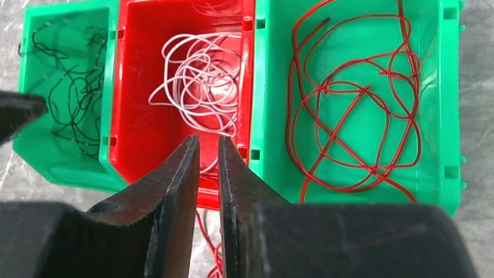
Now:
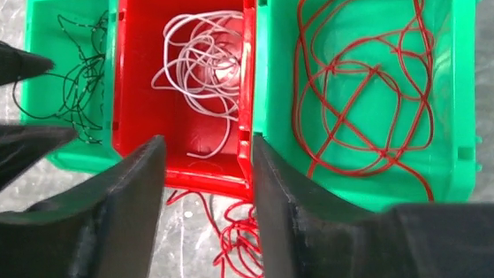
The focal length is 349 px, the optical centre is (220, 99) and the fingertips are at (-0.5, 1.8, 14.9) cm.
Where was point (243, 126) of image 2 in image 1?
[241, 143]
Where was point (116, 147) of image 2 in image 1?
[112, 162]
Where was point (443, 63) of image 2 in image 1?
[429, 85]
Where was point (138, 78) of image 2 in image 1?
[135, 94]
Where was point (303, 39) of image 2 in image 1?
[297, 59]
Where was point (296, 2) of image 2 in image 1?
[291, 25]
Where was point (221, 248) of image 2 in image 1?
[215, 263]
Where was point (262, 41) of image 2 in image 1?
[259, 62]
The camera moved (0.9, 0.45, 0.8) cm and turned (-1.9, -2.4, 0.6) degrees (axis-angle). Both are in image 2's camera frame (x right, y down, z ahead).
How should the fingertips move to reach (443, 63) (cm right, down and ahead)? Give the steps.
Match in image 1: (429, 85)
Lens distortion: small
Corrected for the turn = (429, 85) rotated by (1.9, 2.4, -0.6) degrees = (450, 71)
Shift in y = 71 - 63 = 8 px, too small to triangulate
Estimated depth: about 20.6 cm
Right of the camera: about 13.3 cm
Down from the camera: about -2.2 cm
From the fingertips = (right, down, depth) - fingertips = (13.3, -2.2, 20.6) - (-0.5, 1.8, 14.9) = (13.8, -4.0, 5.7) cm
Between the fingers? no
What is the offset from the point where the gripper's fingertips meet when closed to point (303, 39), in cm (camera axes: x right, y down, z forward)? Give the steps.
Match in image 1: (297, 59)
Lens distortion: small
Corrected for the turn = (297, 59) rotated by (1.9, 2.4, -0.6) degrees = (312, 46)
Shift in x = 312 - 303 = 9 px, too small to triangulate
Estimated depth: about 26.8 cm
Right of the camera = (x - centre x) * depth / focal length = (303 - 220) * 26.8 / 349 = 6.4 cm
Down from the camera = (y - centre y) * depth / focal length = (39 - 99) * 26.8 / 349 = -4.6 cm
From the fingertips = (right, down, depth) - fingertips = (6.4, -4.6, 26.8) - (-0.5, 1.8, 14.9) = (6.9, -6.4, 11.9) cm
Between the fingers? no
